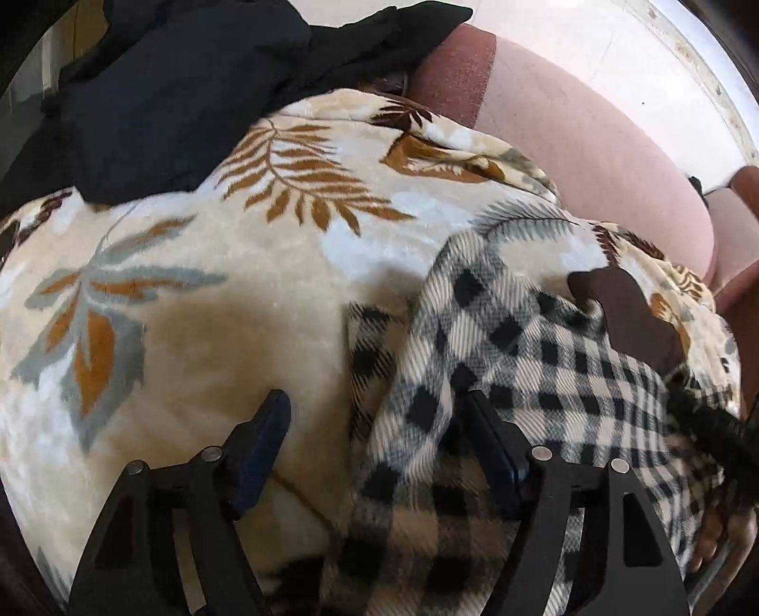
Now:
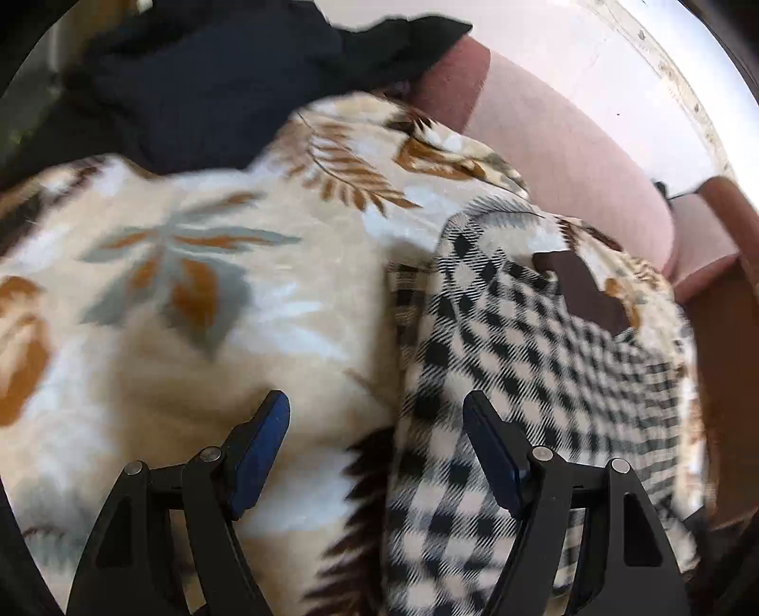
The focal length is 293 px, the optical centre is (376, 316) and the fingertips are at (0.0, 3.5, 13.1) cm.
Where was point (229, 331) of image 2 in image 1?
[112, 416]
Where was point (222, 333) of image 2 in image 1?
[104, 418]
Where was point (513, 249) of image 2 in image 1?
[542, 267]
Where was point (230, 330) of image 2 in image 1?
[113, 415]
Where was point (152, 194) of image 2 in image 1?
[93, 228]
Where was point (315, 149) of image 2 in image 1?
[273, 155]
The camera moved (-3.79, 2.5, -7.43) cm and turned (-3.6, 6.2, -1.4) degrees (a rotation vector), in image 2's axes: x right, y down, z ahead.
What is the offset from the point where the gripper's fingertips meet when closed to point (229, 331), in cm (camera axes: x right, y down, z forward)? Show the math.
Same point in image 1: (112, 416)
Lens distortion: too large to triangulate
Estimated depth ≈ 14.3 cm
Right of the camera ≈ -7.9 cm
Down from the camera ≈ 0.8 cm
Offset = (right, down, depth) - fingertips = (-7.9, 0.8, 14.3) - (0.0, 3.5, 13.1) = (-7.9, -2.7, 1.2) cm
Between the fingers? no
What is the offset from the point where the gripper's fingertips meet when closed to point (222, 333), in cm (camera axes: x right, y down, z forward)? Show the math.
Same point in image 1: (104, 418)
Lens distortion: too large to triangulate
Estimated depth ≈ 14.1 cm
Right of the camera ≈ -8.2 cm
Down from the camera ≈ 0.9 cm
Offset = (right, down, depth) - fingertips = (-8.2, 0.9, 14.1) - (0.0, 3.5, 13.1) = (-8.2, -2.6, 1.0) cm
Between the fingers? no
